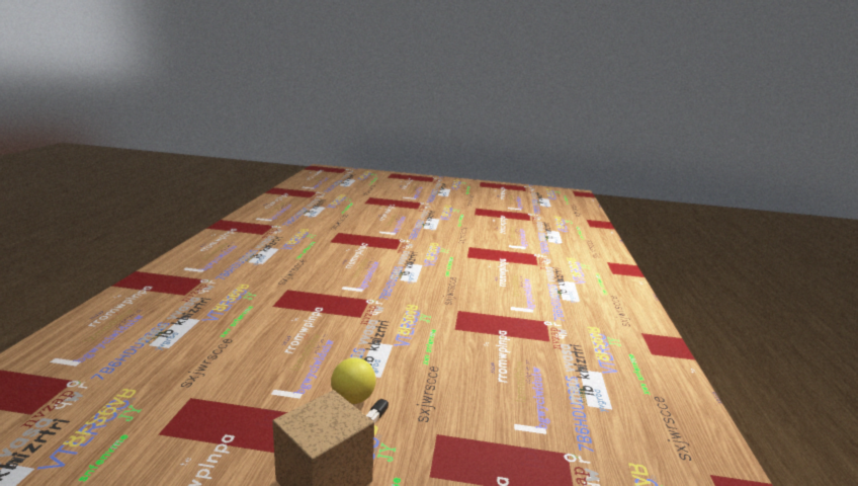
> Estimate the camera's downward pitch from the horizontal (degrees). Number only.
21
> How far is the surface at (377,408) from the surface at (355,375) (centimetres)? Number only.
4.9
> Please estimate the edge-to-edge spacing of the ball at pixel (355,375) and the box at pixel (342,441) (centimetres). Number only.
5.6
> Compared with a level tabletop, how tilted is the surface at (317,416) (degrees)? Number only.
0
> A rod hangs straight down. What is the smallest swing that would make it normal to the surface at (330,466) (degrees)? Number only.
90
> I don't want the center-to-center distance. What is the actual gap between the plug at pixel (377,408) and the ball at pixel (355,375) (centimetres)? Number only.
1.1
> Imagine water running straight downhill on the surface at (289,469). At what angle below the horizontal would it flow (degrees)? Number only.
90
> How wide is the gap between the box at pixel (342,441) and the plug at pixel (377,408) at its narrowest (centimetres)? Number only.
5.1
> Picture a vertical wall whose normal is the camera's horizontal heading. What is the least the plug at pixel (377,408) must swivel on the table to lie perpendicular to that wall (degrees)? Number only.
22
